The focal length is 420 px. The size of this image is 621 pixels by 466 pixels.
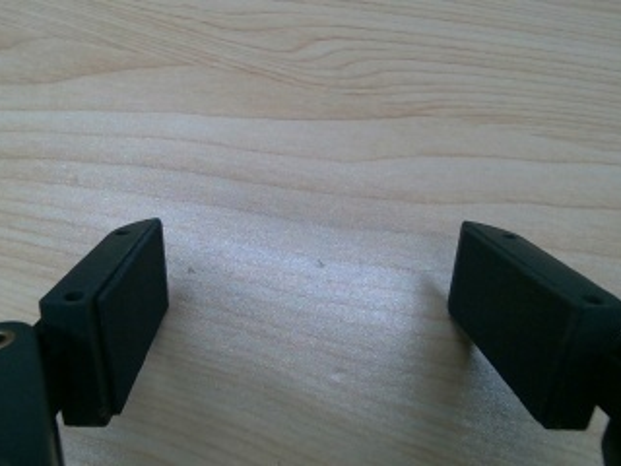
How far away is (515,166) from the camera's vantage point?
0.443ft

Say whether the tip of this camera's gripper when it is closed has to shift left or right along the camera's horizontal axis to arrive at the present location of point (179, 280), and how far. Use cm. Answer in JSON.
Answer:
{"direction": "left", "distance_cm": 3.3}

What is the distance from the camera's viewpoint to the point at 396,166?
13.0 centimetres

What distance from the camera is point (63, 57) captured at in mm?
138

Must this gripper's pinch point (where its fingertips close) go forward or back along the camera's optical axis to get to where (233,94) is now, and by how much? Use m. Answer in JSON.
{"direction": "forward", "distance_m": 0.024}

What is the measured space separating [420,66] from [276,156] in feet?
0.212

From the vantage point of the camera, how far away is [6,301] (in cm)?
9.8

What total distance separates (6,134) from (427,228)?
12.9cm

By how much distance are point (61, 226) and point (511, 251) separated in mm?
108

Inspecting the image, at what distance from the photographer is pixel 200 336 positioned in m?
0.100

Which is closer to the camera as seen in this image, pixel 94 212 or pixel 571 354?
pixel 571 354

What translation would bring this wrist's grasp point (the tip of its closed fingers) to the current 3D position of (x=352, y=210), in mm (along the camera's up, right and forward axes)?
(13, 12, 8)

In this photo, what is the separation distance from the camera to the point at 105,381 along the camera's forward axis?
0.061m

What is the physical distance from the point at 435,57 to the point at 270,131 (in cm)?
6.9

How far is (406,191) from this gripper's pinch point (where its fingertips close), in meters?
0.037

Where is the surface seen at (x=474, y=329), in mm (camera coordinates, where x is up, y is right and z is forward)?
(-20, 34, 92)

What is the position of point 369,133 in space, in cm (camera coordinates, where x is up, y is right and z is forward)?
(3.2, 1.8, 13.5)

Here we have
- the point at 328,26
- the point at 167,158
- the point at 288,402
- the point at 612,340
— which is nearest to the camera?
the point at 612,340

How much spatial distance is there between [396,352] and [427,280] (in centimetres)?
2.2

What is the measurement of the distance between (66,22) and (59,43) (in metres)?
0.012

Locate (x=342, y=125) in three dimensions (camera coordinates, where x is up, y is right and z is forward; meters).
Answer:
(0.034, 0.010, 0.135)

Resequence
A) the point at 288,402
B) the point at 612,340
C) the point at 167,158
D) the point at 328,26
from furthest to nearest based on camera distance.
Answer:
the point at 328,26
the point at 167,158
the point at 288,402
the point at 612,340

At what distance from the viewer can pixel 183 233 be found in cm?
11.2

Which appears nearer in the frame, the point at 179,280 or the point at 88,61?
the point at 179,280

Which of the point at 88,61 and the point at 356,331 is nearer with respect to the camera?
the point at 356,331

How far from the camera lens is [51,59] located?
0.452 ft

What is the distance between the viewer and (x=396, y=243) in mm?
118
